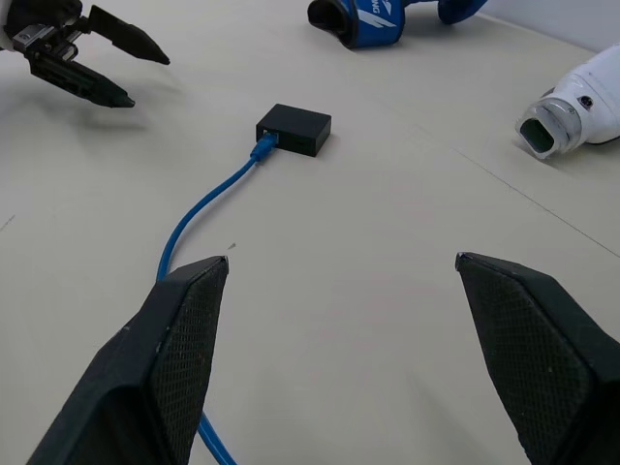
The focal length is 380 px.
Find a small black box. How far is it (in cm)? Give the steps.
Pixel: (302, 130)
Endpoints: (259, 122), (327, 137)
Size in pixels = √((327 - 259)² + (137 - 122)²) = 70 px
Actual size ≈ 5.9 cm
Depth = focal length × actual size / size in pixels = 380 × 5.9 / 70 = 32.0 cm
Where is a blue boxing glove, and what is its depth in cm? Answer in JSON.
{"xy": [362, 23], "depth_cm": 47.1}
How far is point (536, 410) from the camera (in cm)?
6.9
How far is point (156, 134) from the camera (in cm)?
33.3
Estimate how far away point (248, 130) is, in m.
0.346
